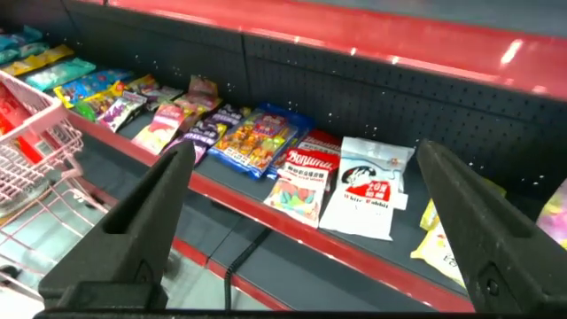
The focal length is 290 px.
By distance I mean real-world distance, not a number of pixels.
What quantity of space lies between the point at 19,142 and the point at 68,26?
0.84 meters

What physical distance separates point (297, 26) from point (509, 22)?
18.7 cm

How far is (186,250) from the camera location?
105.0 centimetres

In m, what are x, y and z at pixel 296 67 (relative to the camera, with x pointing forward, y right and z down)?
(0.727, 0.032, -0.231)

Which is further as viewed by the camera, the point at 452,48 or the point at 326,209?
the point at 326,209

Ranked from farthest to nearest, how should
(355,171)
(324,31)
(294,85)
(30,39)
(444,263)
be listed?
1. (30,39)
2. (294,85)
3. (355,171)
4. (444,263)
5. (324,31)

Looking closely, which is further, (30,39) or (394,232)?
(30,39)

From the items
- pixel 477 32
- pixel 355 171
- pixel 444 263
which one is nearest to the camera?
pixel 477 32

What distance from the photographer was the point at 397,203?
595 mm

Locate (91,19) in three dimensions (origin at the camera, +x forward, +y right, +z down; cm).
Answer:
(104.9, -69.4, -50.8)

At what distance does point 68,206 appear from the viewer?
127.0 centimetres

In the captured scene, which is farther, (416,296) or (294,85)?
(294,85)

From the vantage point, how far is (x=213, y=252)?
3.291 ft

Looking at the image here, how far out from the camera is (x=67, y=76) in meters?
1.03

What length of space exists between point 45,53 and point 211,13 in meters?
1.27

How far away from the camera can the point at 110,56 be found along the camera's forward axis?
3.736 feet

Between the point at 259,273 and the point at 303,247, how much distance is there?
169 mm

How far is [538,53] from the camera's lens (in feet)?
0.74

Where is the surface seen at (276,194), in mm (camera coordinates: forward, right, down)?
(644, -15, 76)

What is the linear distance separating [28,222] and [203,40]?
1.12 m

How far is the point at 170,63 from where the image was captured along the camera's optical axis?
38.29 inches

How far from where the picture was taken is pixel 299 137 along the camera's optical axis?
0.77 metres

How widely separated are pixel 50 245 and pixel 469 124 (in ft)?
4.93
